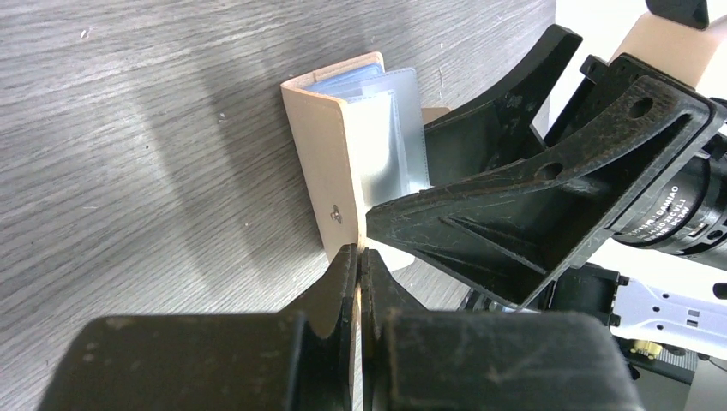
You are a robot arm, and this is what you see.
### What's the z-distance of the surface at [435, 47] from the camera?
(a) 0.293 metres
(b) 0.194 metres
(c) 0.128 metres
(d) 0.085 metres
(a)

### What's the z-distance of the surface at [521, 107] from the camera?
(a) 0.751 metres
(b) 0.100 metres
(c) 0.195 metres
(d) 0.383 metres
(c)

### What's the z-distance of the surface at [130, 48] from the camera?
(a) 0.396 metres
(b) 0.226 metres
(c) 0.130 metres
(c)

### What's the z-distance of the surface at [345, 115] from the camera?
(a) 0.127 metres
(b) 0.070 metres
(a)

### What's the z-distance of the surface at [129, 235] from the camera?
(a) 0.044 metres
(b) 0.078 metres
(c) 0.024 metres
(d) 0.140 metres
(d)

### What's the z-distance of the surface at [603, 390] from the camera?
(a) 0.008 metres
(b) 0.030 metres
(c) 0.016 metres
(b)

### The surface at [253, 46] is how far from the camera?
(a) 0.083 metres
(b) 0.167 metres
(b)

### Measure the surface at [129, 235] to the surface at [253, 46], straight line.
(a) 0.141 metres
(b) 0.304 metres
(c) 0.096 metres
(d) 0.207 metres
(c)

